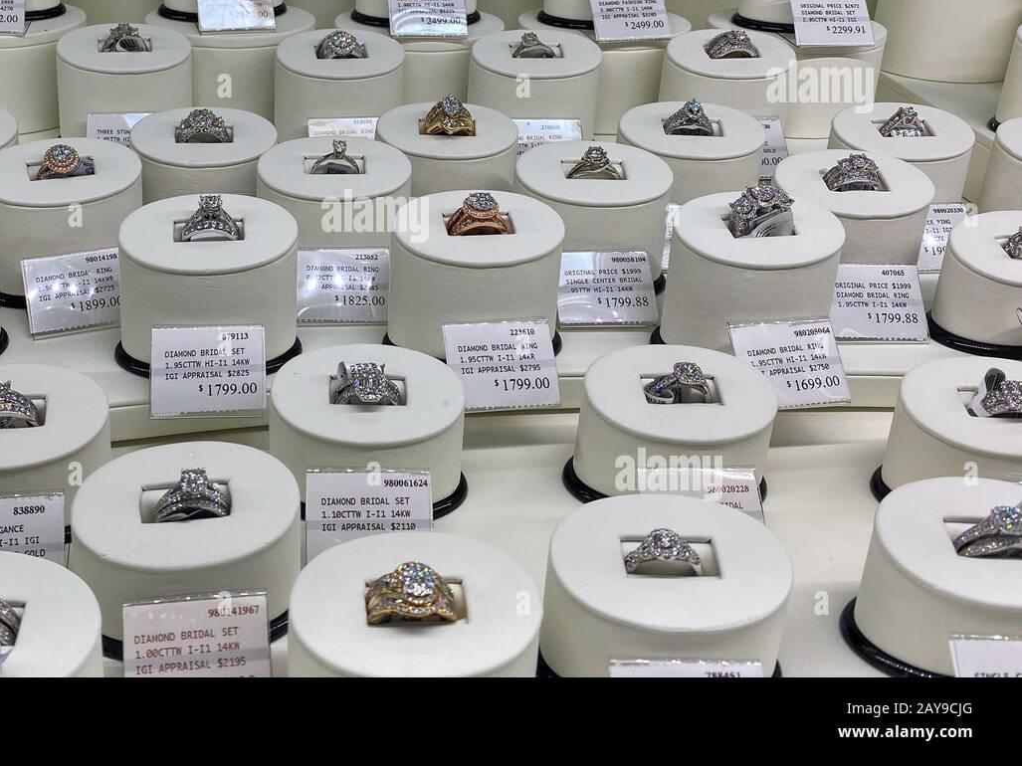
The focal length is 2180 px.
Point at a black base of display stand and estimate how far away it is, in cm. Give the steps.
Location: (596, 494)
Edges: (565, 484), (764, 489)
Size in pixels = sqrt((764 - 565)^2 + (489 - 484)^2) = 199 px
Physical size ≈ 5.4 cm
Distance = focal length * physical size / size in pixels = 2180 * 5.4 / 199 = 59.2 cm
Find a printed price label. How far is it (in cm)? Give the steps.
Location: (198, 637)
Edges: (123, 638), (270, 633)
Size in pixels = sqrt((270 - 123)^2 + (638 - 633)^2) = 147 px
Physical size ≈ 3.3 cm
Distance = focal length * physical size / size in pixels = 2180 * 3.3 / 147 = 48.9 cm
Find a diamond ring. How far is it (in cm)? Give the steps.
Location: (412, 597)
Edges: (366, 597), (464, 602)
Size in pixels = sqrt((464 - 366)^2 + (602 - 597)^2) = 98 px
Physical size ≈ 2.1 cm
Distance = focal length * physical size / size in pixels = 2180 * 2.1 / 98 = 46.7 cm
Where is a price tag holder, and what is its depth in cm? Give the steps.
Location: (685, 668)
Edges: (609, 668), (763, 670)
Size in pixels = sqrt((763 - 609)^2 + (670 - 668)^2) = 154 px
Physical size ≈ 3.4 cm
Distance = focal length * physical size / size in pixels = 2180 * 3.4 / 154 = 48.1 cm
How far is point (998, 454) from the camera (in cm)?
55.2
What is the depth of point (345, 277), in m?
0.652
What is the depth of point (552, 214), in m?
0.631
